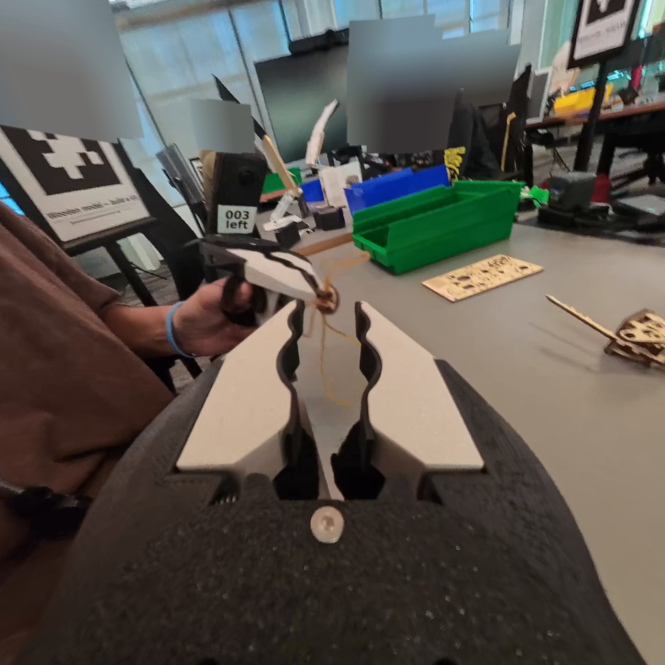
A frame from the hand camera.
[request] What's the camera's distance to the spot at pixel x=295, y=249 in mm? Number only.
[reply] 836
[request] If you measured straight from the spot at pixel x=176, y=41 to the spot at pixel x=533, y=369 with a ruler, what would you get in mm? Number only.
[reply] 5681
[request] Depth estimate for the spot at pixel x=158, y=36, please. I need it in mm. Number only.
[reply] 3651
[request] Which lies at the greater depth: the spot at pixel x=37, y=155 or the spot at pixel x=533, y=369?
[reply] spot at pixel x=37, y=155
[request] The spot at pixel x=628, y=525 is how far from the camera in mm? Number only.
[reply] 173
